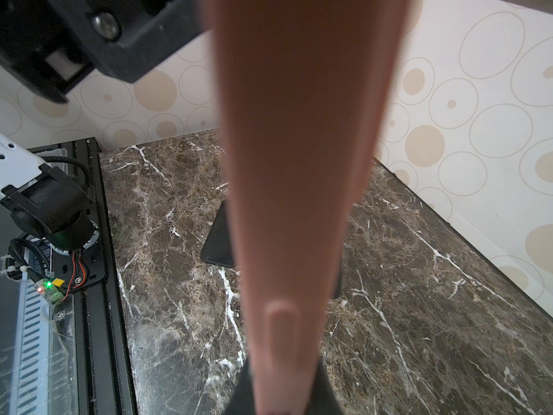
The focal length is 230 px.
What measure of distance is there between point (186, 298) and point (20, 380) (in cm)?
21.3

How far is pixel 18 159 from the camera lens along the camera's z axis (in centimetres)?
31.9

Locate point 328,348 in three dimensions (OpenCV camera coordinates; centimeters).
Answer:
(8.6, 21.7, 38.2)

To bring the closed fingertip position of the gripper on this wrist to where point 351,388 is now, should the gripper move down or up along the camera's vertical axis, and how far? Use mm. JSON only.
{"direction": "down", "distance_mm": 208}

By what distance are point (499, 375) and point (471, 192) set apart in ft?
1.170

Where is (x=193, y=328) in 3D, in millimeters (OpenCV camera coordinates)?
(-134, 182, 380)

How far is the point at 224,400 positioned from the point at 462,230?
0.639m

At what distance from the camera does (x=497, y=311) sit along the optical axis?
0.450 m

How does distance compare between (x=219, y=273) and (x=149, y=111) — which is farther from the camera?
(x=149, y=111)

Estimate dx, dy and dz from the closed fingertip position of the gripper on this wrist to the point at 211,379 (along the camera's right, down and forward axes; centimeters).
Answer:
(-9.6, 18.5, 24.7)

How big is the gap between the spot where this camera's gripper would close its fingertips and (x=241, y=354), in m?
0.321

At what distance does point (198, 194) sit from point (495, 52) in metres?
0.676

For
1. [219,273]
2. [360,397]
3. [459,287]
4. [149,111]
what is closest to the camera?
[360,397]

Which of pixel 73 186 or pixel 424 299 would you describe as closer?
pixel 73 186

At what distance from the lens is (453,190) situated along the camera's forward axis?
1.912 feet

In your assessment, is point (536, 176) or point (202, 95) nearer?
point (536, 176)

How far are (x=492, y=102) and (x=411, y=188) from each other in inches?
10.50

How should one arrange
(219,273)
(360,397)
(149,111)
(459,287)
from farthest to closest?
1. (149,111)
2. (459,287)
3. (219,273)
4. (360,397)

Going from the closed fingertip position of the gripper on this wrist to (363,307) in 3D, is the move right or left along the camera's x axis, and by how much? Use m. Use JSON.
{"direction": "right", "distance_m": 0.160}

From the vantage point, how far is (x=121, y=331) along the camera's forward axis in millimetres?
368

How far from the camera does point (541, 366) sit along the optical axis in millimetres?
398

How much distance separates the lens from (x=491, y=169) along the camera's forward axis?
504mm

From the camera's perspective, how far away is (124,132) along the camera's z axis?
0.660 meters

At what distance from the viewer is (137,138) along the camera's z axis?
0.686 m

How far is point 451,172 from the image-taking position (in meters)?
0.575

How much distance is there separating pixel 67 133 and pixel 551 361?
112.9 cm

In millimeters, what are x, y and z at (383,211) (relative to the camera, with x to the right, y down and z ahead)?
(272, 10, 582)
